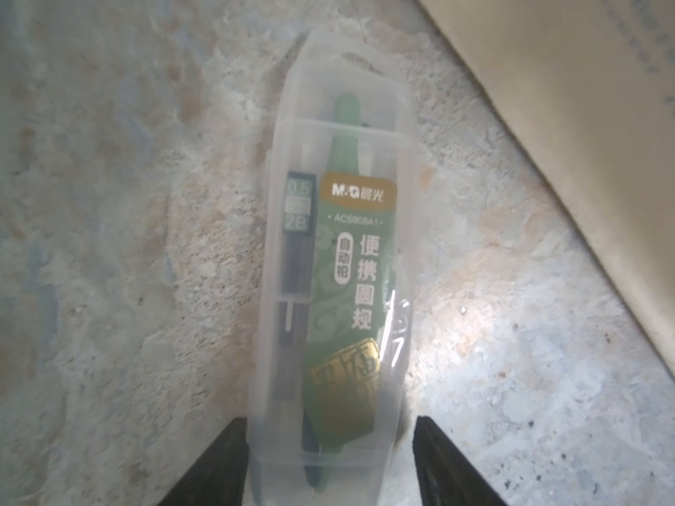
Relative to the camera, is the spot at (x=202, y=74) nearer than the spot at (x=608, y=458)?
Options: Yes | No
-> Yes
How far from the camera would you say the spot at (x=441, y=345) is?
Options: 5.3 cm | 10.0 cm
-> 10.0 cm
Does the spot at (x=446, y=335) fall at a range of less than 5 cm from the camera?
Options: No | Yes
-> No
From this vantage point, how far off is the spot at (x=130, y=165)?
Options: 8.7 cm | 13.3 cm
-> 8.7 cm
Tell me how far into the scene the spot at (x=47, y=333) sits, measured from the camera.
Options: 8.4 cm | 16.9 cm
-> 8.4 cm
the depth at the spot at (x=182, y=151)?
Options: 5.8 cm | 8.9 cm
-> 8.9 cm
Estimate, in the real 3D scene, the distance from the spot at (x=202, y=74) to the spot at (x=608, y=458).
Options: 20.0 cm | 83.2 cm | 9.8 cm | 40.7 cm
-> 20.0 cm
